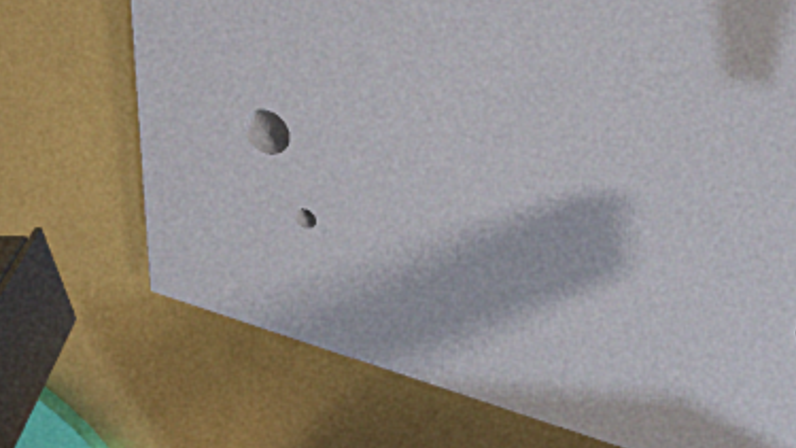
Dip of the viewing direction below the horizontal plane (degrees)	51
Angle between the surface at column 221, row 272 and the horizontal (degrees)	0
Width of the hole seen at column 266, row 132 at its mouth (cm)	1
